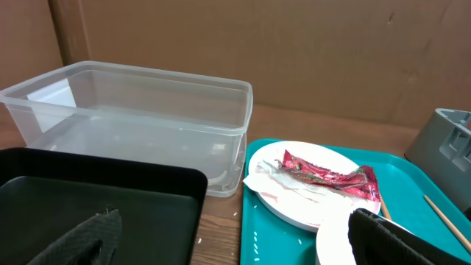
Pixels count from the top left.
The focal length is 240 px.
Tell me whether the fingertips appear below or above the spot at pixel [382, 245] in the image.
In the image, the fingertips are above the spot at pixel [382, 245].
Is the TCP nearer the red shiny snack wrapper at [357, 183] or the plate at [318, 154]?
Go with the red shiny snack wrapper.
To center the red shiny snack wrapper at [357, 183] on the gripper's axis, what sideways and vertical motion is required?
Move 15.5 cm to the right and 12.0 cm down.
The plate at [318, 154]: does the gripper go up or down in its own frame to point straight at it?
In gripper coordinates, the vertical direction toward the plate at [318, 154] is down.
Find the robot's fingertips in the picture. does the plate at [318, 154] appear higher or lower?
The plate at [318, 154] is higher in the picture.
